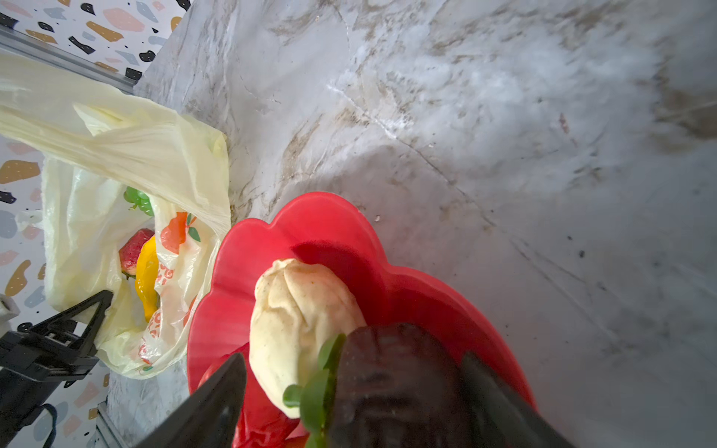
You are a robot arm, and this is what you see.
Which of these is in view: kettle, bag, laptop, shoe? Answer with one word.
Bag
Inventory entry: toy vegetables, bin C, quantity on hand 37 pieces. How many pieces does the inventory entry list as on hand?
The entry lists 37 pieces on hand.
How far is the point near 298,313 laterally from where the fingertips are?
0.028m to the left, roughly.
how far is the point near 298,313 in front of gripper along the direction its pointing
Around 0.029m to go.
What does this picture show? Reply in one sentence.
A gripper holds a dark purple item with a green top over a red scalloped bowl on a marbled surface, with an open plastic bag and another gripper off to the left.
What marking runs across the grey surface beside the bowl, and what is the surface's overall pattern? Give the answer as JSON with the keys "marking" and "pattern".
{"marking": "thin vein-like lines", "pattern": "marbled"}
